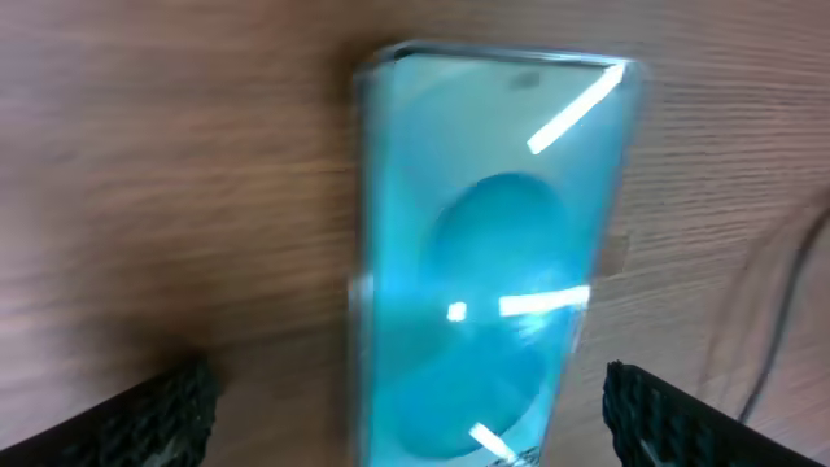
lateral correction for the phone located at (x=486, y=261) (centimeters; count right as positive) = 2
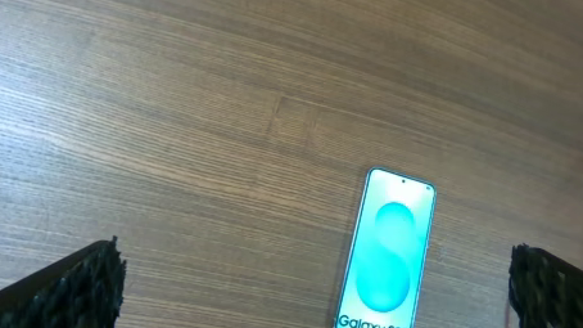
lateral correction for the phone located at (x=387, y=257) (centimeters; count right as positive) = 6
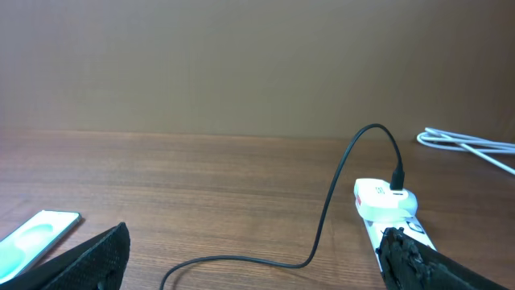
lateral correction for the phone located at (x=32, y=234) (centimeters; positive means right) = -30
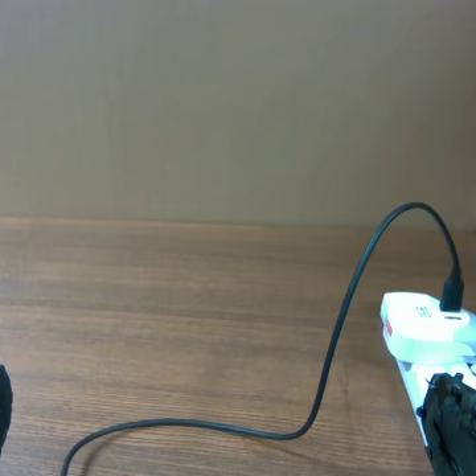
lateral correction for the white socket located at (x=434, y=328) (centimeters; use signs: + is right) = 16
